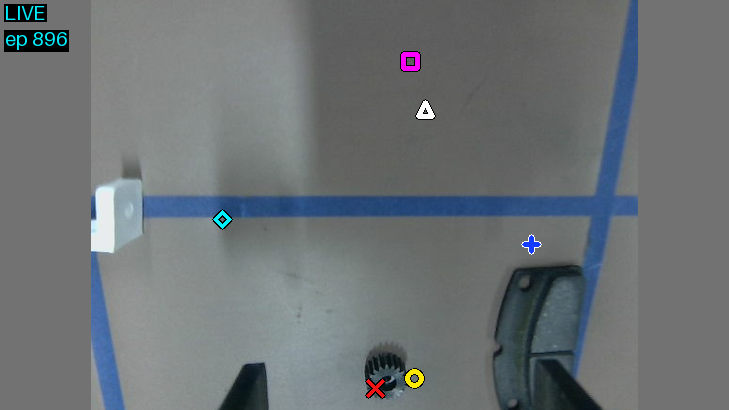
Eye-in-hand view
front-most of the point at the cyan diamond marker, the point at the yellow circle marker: the point at the cyan diamond marker
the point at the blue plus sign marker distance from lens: 21.5 cm
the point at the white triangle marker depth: 19.2 cm
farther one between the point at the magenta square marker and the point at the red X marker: the point at the red X marker
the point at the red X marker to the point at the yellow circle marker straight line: 2.6 cm
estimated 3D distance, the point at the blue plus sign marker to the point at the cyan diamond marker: 14.8 cm
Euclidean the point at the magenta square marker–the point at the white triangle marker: 2.1 cm
